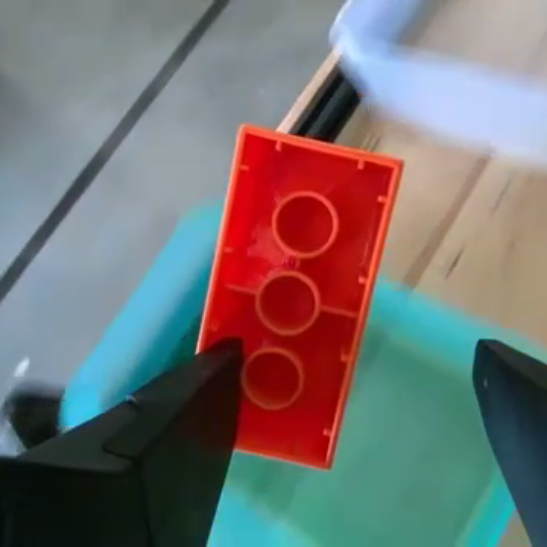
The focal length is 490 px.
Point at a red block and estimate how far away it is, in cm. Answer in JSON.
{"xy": [297, 297], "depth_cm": 10.7}
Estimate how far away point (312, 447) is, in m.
0.11
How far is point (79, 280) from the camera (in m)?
1.49
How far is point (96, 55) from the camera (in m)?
1.95
